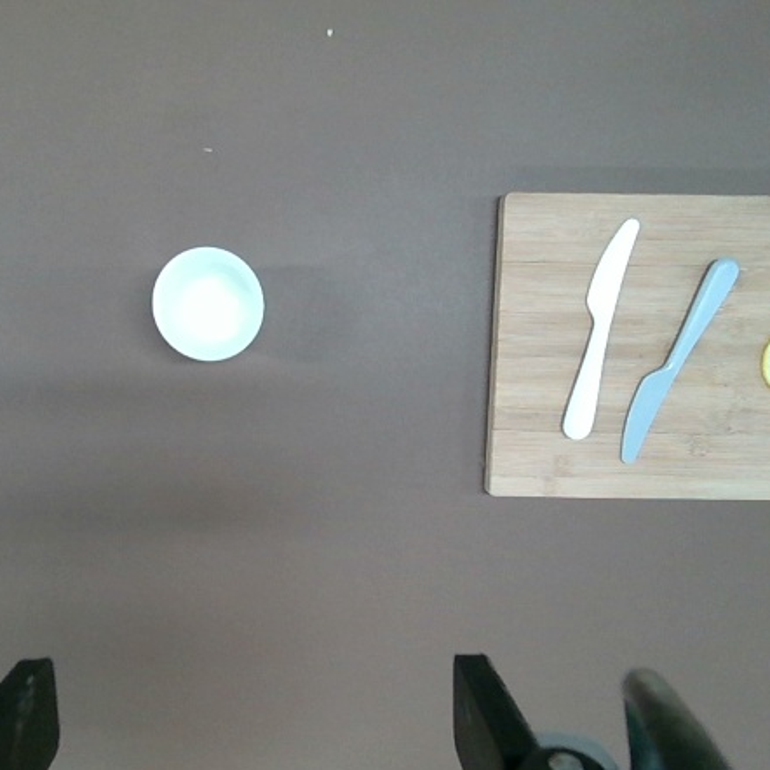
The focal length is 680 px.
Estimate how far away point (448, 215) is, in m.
0.526
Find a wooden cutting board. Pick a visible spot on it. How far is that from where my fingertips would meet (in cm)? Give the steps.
Where the fingertips would meet: at (254, 666), depth ≈ 16.4 cm
Wooden cutting board: at (725, 439), depth ≈ 53.6 cm
Forward = object depth - fingertip depth = 53.6 - 16.4 = 37.2 cm
Right of the fingertips ≈ 35.3 cm
Down from the fingertips ≈ -4.5 cm
Straight-line distance = √(forward² + right² + down²) = √(37.2² + 35.3² + (-4.5)²) = 51.5 cm
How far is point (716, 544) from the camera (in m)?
0.561
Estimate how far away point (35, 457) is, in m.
0.557
